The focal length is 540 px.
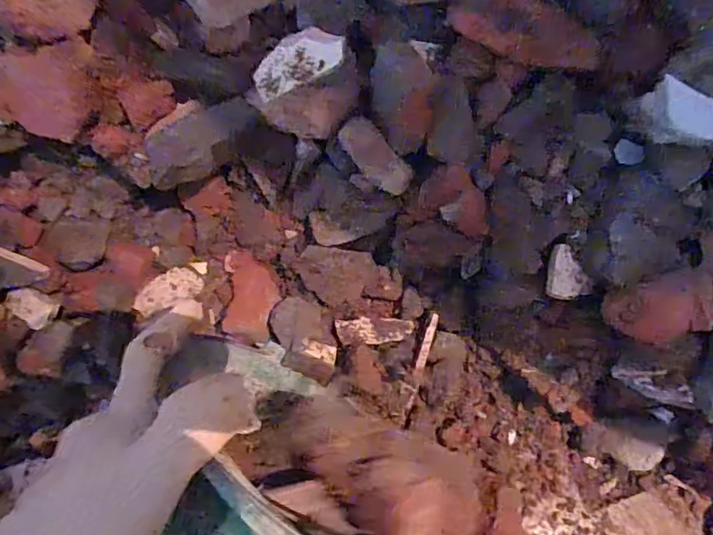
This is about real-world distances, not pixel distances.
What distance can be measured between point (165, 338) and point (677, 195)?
39.1 cm

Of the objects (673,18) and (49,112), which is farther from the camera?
(49,112)

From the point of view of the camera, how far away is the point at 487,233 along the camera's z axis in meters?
0.451

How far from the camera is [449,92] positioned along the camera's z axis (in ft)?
1.412

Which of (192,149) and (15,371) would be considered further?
(15,371)

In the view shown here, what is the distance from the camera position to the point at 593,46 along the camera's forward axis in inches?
16.17

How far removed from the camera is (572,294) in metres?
0.439

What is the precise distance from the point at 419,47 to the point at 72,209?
13.94 inches

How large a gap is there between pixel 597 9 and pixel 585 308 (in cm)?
24.2

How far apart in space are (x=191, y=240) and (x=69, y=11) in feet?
0.753

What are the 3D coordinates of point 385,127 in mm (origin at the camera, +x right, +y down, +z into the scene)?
(25, -119, 457)

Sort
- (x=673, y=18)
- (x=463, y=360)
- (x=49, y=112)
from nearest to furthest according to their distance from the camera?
(x=673, y=18) → (x=49, y=112) → (x=463, y=360)

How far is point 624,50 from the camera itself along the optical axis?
1.333 feet

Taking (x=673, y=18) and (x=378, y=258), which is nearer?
(x=673, y=18)

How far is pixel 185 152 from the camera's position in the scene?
457mm

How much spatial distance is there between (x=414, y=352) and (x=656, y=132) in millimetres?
267

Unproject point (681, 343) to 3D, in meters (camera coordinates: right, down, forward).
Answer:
(0.263, 0.062, 0.422)

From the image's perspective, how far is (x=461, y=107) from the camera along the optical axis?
1.412ft

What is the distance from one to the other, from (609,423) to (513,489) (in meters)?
0.108

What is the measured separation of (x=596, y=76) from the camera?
0.417 m

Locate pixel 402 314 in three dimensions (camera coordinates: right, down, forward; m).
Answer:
(0.043, 0.044, 0.502)

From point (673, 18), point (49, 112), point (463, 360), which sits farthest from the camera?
point (463, 360)

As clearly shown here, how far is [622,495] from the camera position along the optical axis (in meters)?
0.490
